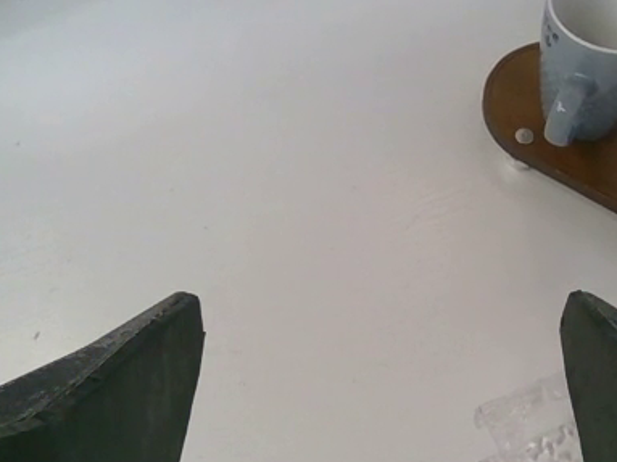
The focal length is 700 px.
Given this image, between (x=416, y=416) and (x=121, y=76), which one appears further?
(x=121, y=76)

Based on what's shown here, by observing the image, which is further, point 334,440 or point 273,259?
point 273,259

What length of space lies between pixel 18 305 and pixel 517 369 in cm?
28.8

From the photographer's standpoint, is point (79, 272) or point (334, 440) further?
point (79, 272)

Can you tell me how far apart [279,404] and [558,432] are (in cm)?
14.6

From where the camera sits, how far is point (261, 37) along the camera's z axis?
1.672ft

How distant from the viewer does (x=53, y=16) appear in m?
0.55

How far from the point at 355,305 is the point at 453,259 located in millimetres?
63

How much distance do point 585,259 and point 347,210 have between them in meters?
0.14

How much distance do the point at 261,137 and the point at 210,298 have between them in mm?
117

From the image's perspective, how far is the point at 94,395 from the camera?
0.317ft

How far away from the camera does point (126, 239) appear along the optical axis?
438 millimetres

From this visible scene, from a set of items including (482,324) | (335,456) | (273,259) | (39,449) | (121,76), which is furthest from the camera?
(121,76)

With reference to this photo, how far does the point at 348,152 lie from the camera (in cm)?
44.8

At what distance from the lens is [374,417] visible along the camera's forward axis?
361 millimetres

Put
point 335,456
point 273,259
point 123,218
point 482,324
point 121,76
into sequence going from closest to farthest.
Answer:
point 335,456
point 482,324
point 273,259
point 123,218
point 121,76

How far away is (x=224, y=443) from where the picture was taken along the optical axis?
367mm

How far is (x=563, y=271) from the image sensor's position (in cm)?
38.6

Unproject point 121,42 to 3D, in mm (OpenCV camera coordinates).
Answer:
(-134, -137, 524)

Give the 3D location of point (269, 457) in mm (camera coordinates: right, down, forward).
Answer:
(-19, 116, 359)

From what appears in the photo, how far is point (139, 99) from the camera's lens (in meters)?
0.49

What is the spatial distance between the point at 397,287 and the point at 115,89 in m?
0.25

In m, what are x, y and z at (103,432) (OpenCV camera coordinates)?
(-0.028, 0.028, 0.099)
